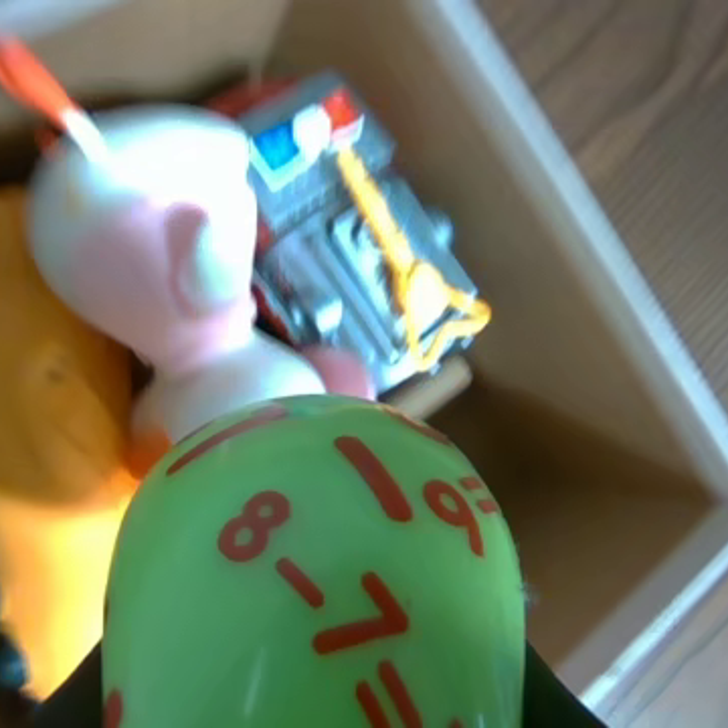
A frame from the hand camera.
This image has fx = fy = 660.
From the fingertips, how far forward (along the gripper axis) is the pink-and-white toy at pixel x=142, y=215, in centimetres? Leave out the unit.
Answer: 7.1
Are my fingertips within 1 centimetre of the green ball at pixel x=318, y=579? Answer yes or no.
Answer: No.
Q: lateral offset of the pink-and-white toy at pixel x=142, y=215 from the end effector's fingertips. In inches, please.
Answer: left 1.3
